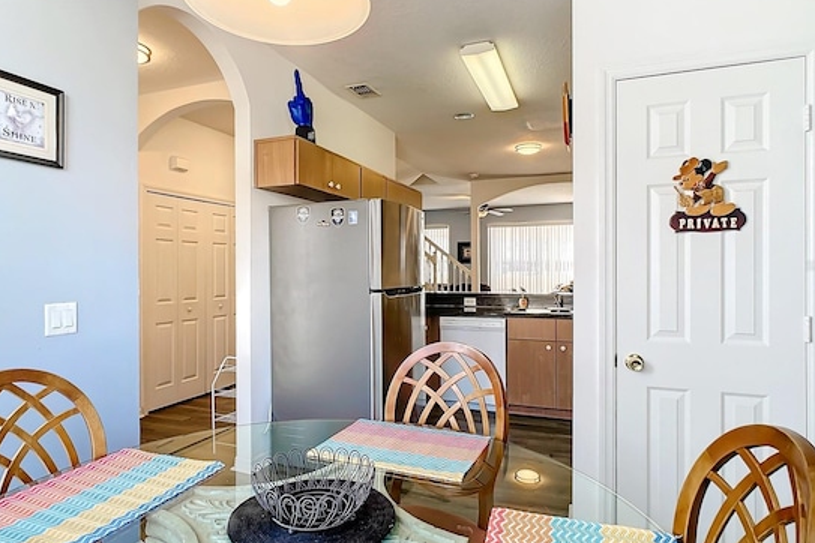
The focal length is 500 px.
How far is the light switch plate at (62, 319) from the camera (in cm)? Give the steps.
Opposite edges: (60, 302), (60, 335)
Real size: about 11.7 cm
Size in the image = 335 - 302 = 33 px
Depth = focal length * real size / size in the image = 500 * 11.7 / 33 = 177.3 cm
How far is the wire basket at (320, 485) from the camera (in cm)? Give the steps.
Opposite edges: (251, 487), (373, 487)
Real size: about 25.6 cm
Size in the image = 373 - 251 = 122 px
Depth = focal length * real size / size in the image = 500 * 25.6 / 122 = 104.9 cm
